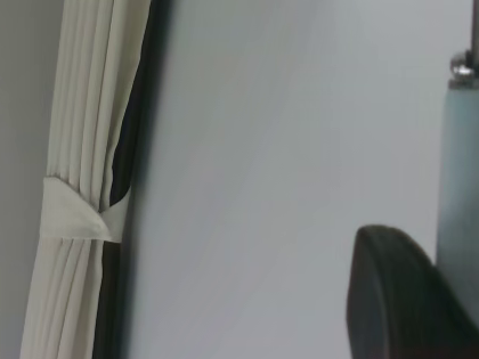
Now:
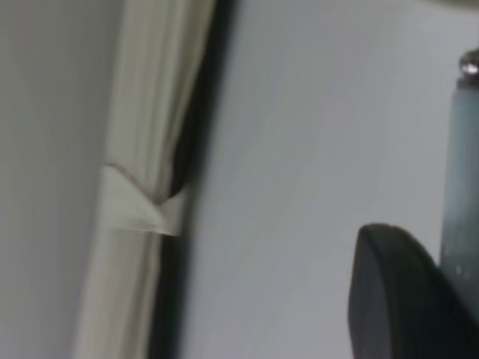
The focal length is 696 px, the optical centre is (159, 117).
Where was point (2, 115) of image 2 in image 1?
out of view
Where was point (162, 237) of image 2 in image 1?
[104, 245]
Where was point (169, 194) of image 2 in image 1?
[111, 200]
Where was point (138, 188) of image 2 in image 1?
[80, 196]
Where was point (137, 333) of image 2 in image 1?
[84, 343]
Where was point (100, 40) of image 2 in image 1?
[36, 56]
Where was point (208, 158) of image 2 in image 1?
[148, 163]
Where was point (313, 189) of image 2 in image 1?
[253, 172]
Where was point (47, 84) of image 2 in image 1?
out of view
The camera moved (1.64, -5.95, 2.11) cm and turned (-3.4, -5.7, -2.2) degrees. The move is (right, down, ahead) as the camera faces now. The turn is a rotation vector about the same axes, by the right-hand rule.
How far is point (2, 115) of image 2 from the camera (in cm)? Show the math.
In image 1: out of view, so can't triangulate
Depth ≈ 136.7 cm
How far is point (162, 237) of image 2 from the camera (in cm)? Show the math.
In image 1: (104, 245)
Lens distortion: small
Without the rotation = (104, 245) rotated by (3.4, 5.7, 2.2) degrees = (170, 202)
Disparity in y = 202 − 237 = -35 px
Pixels from centre = 202 − 117 = 85 px
Depth = (focal length × move down − pixels from centre × move ahead) / disparity = (696 × (-5.95) − 85 × 2.11) / (-35) = (-4141.2 − 179.35) / (-35) = -4320.55 / (-35) = 123.4 cm
